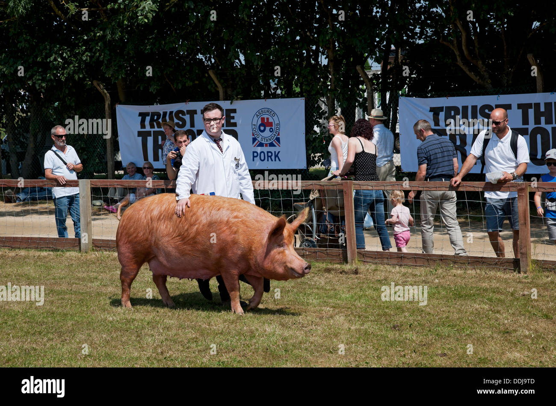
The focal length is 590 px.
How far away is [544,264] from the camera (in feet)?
23.5

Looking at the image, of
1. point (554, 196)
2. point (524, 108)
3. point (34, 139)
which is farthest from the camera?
point (34, 139)

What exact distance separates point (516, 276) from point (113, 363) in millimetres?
4873

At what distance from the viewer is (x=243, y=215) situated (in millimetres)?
5594

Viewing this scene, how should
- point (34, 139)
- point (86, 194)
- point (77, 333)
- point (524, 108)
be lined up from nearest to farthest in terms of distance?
point (77, 333)
point (86, 194)
point (524, 108)
point (34, 139)

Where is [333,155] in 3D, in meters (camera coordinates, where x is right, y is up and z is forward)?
(0.86, 0.73, 9.13)

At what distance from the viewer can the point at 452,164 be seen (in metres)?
8.09

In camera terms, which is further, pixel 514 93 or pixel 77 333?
pixel 514 93

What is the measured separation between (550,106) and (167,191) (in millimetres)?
7367

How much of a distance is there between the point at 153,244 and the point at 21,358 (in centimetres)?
167

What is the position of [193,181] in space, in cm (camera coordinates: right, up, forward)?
(-85, 22, 593)

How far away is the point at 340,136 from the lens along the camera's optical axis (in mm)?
8984

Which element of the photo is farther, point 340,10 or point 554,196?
point 340,10

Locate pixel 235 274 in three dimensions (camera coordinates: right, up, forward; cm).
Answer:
(-40, -67, 561)

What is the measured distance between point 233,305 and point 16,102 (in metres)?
14.9

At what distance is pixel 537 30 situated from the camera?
12.4 meters

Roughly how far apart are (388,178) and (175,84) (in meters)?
6.78

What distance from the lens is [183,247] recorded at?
5.67m

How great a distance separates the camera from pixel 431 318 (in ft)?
18.2

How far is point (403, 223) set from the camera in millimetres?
8234

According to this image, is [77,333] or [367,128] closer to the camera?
[77,333]

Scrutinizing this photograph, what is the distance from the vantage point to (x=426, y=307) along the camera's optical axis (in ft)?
19.5

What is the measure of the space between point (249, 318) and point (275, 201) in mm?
7993
